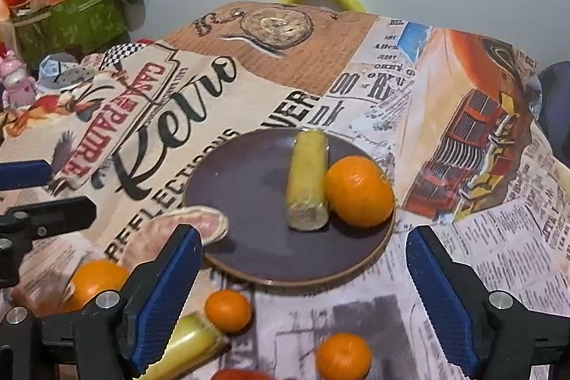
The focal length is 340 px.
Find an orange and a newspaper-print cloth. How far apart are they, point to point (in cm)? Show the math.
Orange: pixel (359, 193), depth ≈ 26.9 cm
Newspaper-print cloth: pixel (436, 106), depth ≈ 42.0 cm
Gap across the image ≈ 15.7 cm
Depth gap = 42.0 − 26.9 = 15.1 cm
Distance = √(gap across the image² + depth gap²) = √(15.7² + 15.1²) = 21.8 cm
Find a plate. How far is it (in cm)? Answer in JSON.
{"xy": [243, 177], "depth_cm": 34.1}
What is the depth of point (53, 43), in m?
1.153
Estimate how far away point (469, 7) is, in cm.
115.6
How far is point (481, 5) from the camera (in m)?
1.133
